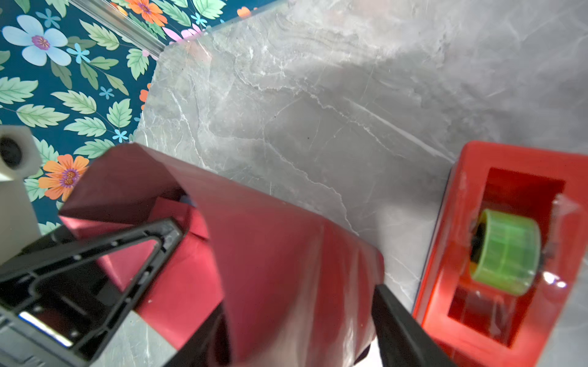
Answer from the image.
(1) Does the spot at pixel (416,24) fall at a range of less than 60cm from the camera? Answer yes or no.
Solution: Yes
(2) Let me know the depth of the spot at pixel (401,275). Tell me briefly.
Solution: Roughly 19cm from the viewpoint.
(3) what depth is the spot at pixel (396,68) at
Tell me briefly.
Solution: Estimated at 23cm.
